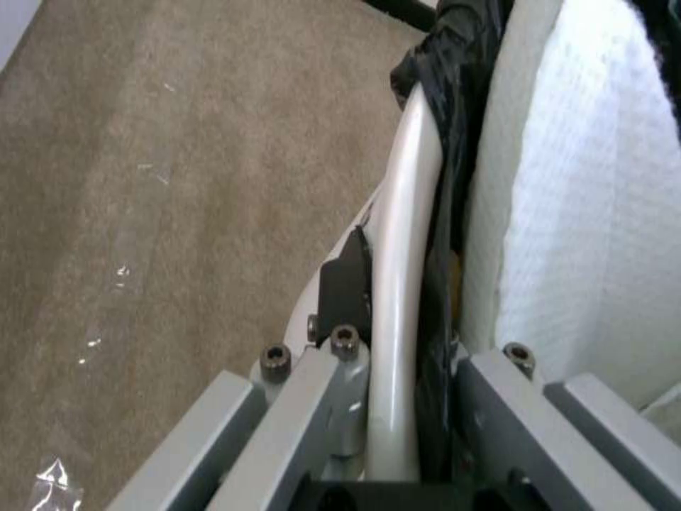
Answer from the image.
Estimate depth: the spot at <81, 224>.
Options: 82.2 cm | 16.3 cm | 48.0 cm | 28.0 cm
48.0 cm
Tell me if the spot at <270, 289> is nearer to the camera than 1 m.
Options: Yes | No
Yes
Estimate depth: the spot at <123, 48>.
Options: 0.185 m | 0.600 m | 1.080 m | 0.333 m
0.600 m
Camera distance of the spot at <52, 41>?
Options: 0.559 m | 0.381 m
0.559 m
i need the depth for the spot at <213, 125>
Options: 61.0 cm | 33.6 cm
61.0 cm
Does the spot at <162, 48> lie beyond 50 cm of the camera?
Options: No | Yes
Yes
